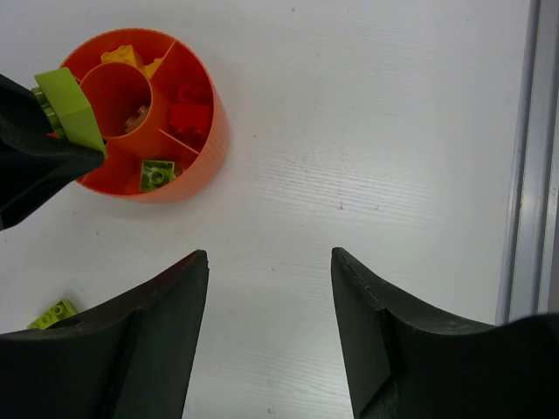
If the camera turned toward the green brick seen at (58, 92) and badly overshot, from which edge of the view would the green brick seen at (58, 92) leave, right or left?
right
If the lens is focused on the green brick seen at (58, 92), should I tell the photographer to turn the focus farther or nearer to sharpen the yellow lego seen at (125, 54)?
farther
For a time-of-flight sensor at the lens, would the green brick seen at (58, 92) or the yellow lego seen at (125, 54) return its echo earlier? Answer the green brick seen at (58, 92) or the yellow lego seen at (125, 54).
the green brick
